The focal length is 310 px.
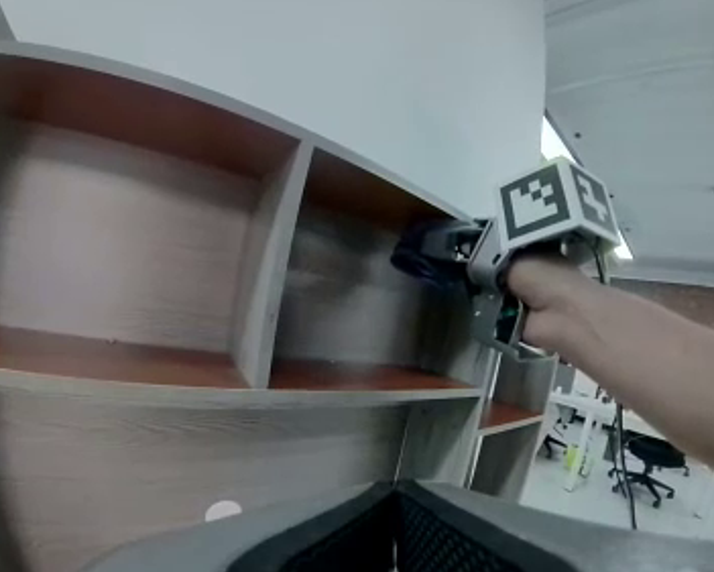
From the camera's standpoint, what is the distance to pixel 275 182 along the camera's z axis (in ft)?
0.937

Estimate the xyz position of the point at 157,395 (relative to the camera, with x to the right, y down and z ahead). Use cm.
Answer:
(-14.4, 7.3, 19.5)

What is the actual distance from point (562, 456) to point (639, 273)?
332.7 centimetres

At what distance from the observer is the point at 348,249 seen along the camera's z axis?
17.08 inches

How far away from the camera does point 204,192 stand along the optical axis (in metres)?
0.330

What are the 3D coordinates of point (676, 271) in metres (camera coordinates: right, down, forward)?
(4.808, -0.405, 3.259)

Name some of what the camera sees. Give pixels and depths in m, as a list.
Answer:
- shelf (159,363): 0.247 m

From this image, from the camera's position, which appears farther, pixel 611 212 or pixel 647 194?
pixel 647 194

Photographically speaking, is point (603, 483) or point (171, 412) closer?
point (171, 412)

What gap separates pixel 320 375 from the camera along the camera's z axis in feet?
1.067

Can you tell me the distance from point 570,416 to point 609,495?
883 millimetres

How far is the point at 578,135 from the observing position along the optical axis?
213.5 cm

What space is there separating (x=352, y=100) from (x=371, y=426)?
50.0 centimetres

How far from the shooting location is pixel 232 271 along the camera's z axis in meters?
0.349

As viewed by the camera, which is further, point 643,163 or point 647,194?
point 647,194

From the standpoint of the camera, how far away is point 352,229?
1.430ft

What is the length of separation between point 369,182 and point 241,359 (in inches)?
8.36

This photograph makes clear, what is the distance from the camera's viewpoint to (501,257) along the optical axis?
0.751 ft
